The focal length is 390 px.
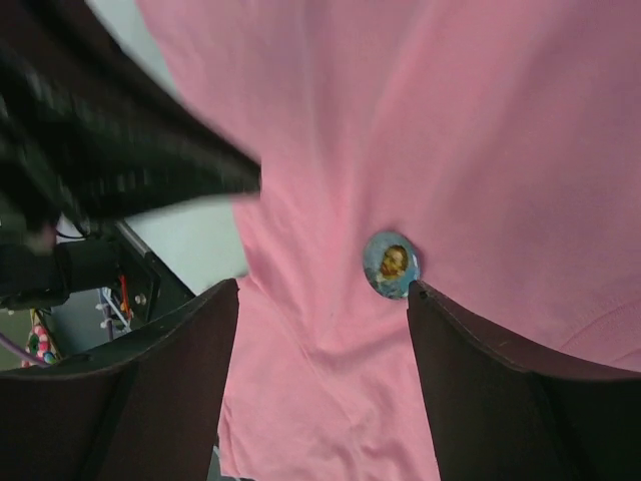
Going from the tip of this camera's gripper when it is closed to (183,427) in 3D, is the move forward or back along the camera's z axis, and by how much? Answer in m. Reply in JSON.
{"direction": "back", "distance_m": 0.057}

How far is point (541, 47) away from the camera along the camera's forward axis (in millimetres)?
182

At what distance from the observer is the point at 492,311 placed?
20.8cm

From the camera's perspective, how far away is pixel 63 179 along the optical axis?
0.539 feet

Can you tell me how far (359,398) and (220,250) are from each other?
186 mm

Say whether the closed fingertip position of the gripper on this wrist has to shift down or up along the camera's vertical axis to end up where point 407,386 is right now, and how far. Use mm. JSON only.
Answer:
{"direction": "down", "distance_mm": 73}

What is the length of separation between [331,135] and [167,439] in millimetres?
220

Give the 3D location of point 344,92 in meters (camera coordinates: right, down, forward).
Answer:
(0.013, -0.099, 0.257)

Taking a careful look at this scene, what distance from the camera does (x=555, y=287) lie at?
18.7 centimetres

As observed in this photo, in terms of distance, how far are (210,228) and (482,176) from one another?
10.15 inches

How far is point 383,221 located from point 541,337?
4.24 inches

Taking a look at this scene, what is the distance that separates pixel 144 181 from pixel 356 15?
16.8cm

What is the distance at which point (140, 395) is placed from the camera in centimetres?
7.1

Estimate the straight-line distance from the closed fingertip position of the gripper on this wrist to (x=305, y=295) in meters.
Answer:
0.149

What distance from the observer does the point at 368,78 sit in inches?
9.65

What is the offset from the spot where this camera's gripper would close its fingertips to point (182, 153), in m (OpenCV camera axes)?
(-0.063, -0.057, 0.026)

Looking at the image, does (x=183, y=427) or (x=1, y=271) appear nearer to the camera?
(x=183, y=427)

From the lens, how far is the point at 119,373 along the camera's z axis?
0.216 ft

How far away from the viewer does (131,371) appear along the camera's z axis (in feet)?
0.225

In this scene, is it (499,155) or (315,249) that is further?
(315,249)

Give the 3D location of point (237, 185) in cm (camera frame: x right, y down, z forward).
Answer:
(-4.4, -2.9, 20.0)

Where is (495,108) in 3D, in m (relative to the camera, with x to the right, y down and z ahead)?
(0.087, -0.068, 0.198)

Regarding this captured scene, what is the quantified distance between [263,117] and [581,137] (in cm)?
21.9

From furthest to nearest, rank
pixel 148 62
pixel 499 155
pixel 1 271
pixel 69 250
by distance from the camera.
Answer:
pixel 69 250 > pixel 148 62 > pixel 1 271 > pixel 499 155

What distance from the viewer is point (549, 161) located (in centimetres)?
18.4

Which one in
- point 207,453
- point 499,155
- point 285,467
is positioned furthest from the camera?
point 285,467
